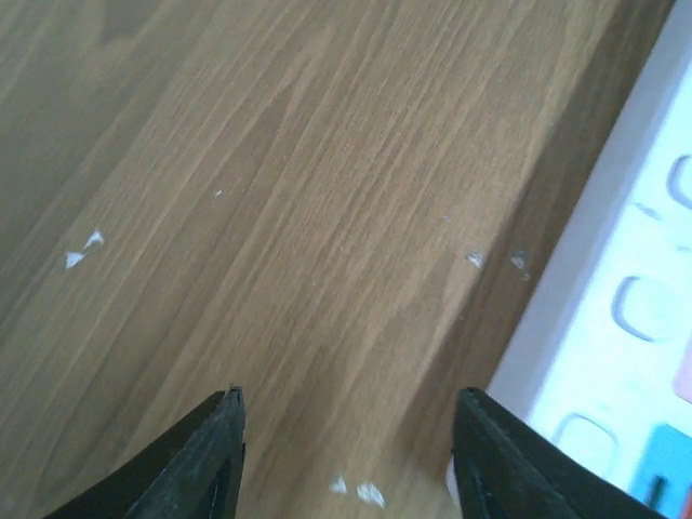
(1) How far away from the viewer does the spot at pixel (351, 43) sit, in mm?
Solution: 159 mm
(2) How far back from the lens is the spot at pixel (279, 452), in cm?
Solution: 13.4 cm
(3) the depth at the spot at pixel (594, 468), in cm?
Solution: 10.7 cm
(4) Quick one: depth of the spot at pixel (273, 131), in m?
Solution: 0.152 m
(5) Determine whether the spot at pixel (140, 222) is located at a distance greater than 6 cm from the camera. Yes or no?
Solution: yes
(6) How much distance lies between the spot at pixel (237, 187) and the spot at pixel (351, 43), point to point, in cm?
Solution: 7.0 cm
